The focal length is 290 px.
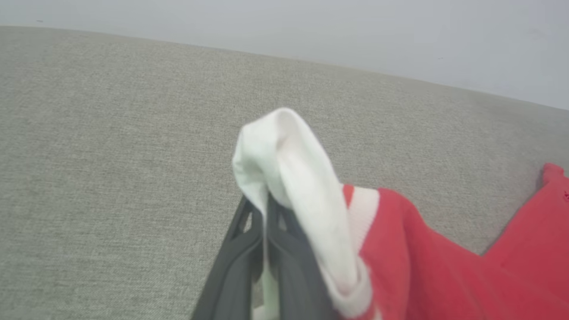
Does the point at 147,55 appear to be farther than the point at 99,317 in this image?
Yes

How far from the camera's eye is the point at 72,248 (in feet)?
0.501

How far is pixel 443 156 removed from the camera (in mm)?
279

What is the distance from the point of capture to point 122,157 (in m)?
0.203

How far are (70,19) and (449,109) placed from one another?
0.611 metres

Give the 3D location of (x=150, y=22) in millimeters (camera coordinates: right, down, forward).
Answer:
(-232, -239, 503)

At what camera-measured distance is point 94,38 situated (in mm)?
347

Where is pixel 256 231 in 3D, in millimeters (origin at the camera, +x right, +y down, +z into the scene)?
(-8, 19, 79)

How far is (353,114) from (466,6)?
414mm

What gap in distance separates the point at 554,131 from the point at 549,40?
1.080 ft

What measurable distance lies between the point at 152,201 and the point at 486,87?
731 millimetres

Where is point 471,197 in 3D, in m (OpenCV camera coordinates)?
(0.157, 0.031, 0.243)

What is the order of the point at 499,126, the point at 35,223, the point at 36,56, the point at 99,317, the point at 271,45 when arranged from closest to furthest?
the point at 99,317 < the point at 35,223 < the point at 36,56 < the point at 499,126 < the point at 271,45

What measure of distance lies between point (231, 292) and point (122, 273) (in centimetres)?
11.9

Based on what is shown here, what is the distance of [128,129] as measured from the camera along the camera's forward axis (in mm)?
224

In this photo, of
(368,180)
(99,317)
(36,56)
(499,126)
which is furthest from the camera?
(499,126)

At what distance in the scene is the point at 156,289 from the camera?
0.482 ft

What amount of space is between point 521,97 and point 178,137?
78.6cm

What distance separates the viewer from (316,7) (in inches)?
20.05

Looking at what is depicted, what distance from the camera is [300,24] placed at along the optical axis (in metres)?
0.527

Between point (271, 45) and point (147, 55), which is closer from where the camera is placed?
point (147, 55)

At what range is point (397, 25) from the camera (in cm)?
54.3

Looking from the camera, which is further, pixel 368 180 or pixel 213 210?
pixel 368 180
